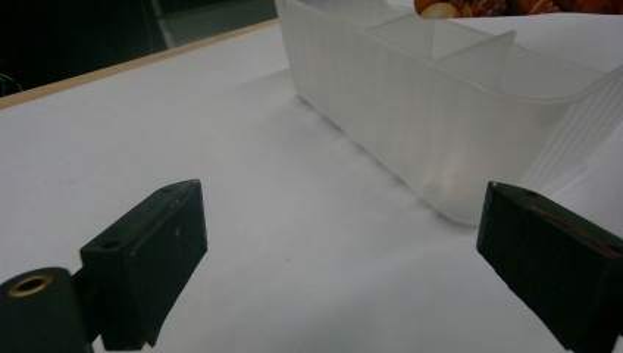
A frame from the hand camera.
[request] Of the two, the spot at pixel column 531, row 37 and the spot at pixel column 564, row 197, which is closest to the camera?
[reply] spot at pixel column 564, row 197
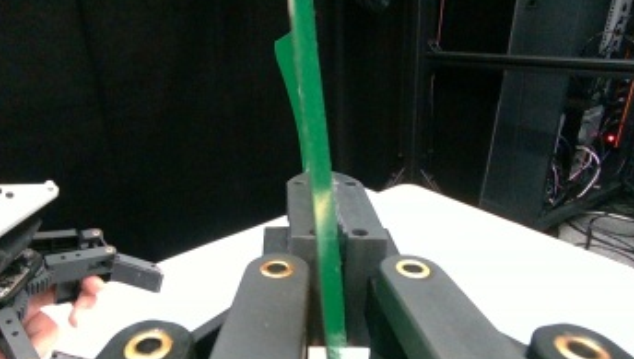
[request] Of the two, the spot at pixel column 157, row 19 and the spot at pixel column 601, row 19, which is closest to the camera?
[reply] spot at pixel column 157, row 19
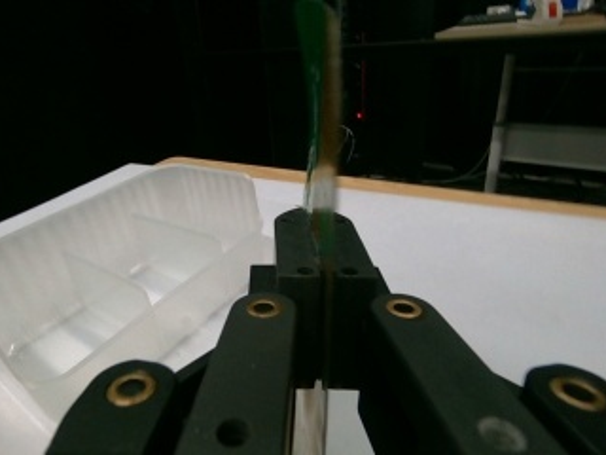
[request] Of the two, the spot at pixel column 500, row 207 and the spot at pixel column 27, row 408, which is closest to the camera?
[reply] spot at pixel column 27, row 408
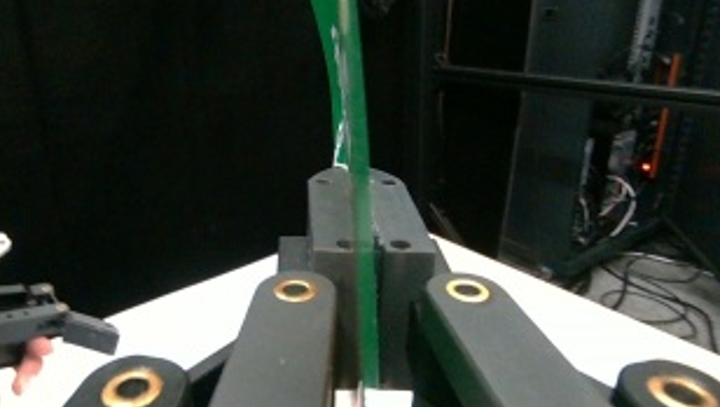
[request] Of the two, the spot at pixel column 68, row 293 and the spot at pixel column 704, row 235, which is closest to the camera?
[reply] spot at pixel column 68, row 293
